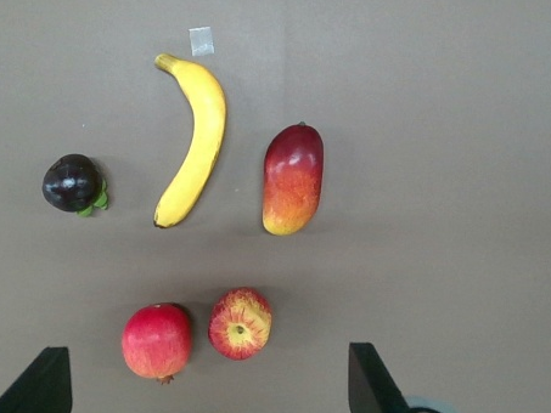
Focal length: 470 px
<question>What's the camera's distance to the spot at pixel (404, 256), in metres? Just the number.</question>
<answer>0.567</answer>
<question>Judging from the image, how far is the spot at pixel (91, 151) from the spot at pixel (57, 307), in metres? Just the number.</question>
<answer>0.192</answer>
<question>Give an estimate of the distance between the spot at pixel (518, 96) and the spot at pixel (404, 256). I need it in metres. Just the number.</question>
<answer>0.223</answer>
